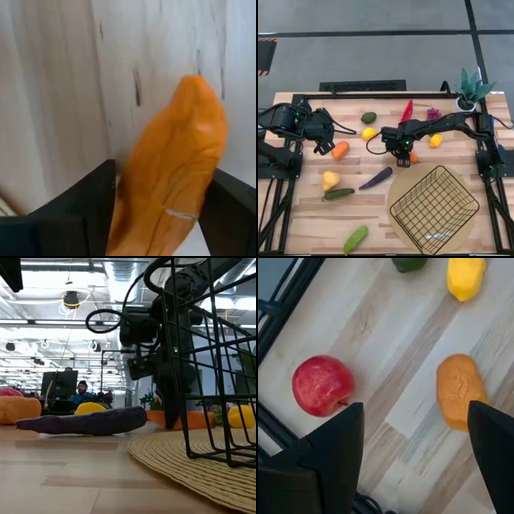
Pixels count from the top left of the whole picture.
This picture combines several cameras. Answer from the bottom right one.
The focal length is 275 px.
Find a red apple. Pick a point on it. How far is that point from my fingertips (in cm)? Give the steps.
Where the fingertips would meet: at (415, 415), depth: about 11.0 cm
Red apple: at (322, 384), depth: about 34.4 cm
Ahead = object depth - fingertip depth = 34.4 - 11.0 = 23.4 cm
Right of the fingertips: about -9.5 cm
Down from the fingertips: about 0.3 cm
Straight-line distance = sqrt(ahead^2 + right^2 + down^2) = sqrt(23.4^2 + (-9.5)^2 + 0.3^2) = 25.3 cm
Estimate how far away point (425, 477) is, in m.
0.363
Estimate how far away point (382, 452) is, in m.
0.383
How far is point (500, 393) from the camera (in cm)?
34.5
